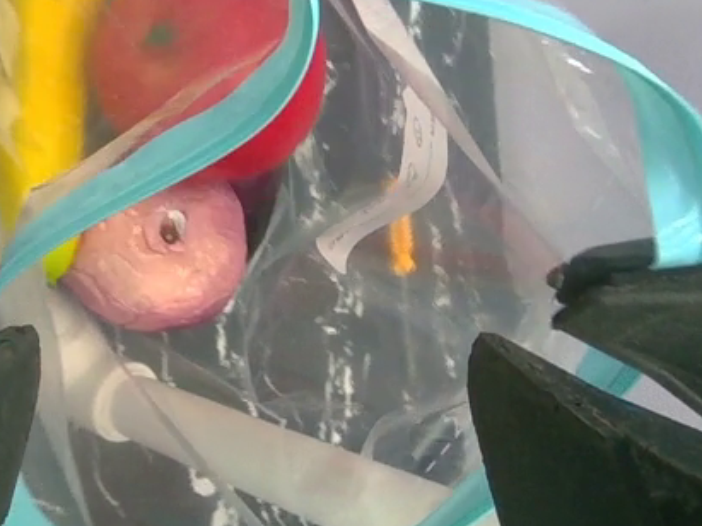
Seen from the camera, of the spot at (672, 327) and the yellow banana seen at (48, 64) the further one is the yellow banana seen at (48, 64).
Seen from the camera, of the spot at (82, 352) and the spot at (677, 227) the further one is the spot at (82, 352).
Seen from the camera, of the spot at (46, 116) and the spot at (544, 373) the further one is the spot at (46, 116).
